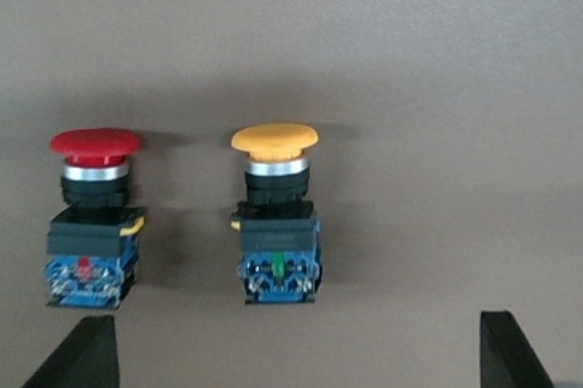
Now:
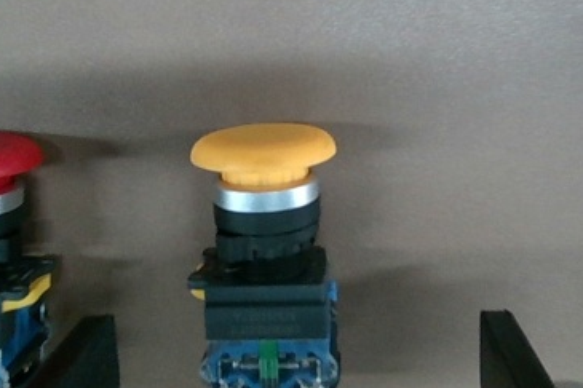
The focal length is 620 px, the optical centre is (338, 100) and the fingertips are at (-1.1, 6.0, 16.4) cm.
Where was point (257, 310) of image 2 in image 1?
[271, 234]
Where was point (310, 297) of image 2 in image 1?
[303, 226]
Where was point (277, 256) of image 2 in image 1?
[282, 202]
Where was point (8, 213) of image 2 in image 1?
[121, 177]
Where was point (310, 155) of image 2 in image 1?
[302, 142]
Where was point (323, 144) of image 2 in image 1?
[310, 135]
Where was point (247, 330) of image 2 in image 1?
[265, 246]
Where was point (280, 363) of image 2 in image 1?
[284, 266]
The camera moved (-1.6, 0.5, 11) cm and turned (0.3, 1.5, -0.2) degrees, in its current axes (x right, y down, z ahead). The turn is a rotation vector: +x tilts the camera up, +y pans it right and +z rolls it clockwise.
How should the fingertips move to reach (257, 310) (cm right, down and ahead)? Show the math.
In image 1: (271, 234)
Lens distortion: small
Corrected for the turn = (271, 234) rotated by (-0.3, -1.5, 0.2) degrees = (254, 238)
Disparity in y = 238 − 310 = -72 px
Pixels from centre = 238 − 100 = 138 px
Depth = (focal length × move down − pixels from centre × move ahead) / disparity = (620 × 0.5 − 138 × 11) / (-72) = (310 − 1518) / (-72) = -1208 / (-72) = 16.8 cm
Right of the camera = (x − centre x) × depth / focal length = (257 − 338) × 16.8 / 620 = -2.2 cm
Down from the camera = (y − centre y) × depth / focal length = (310 − 100) × 16.8 / 620 = 5.7 cm
From the fingertips = (right, down, depth) − fingertips = (-2.2, 5.7, 16.8) − (-1.1, 6.0, 16.4) = (-1.1, -0.3, 0.4) cm
Between the fingers? yes
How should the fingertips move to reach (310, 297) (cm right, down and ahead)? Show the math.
In image 1: (303, 226)
Lens distortion: small
Corrected for the turn = (303, 226) rotated by (-0.3, -1.5, 0.2) degrees = (286, 229)
Disparity in y = 229 − 297 = -68 px
Pixels from centre = 229 − 100 = 129 px
Depth = (focal length × move down − pixels from centre × move ahead) / disparity = (620 × 0.5 − 129 × 11) / (-68) = (310 − 1419) / (-68) = -1109 / (-68) = 16.3 cm
Right of the camera = (x − centre x) × depth / focal length = (310 − 338) × 16.3 / 620 = -0.7 cm
Down from the camera = (y − centre y) × depth / focal length = (297 − 100) × 16.3 / 620 = 5.2 cm
From the fingertips = (right, down, depth) − fingertips = (-0.7, 5.2, 16.3) − (-1.1, 6.0, 16.4) = (0.4, -0.8, -0.1) cm
Between the fingers? yes
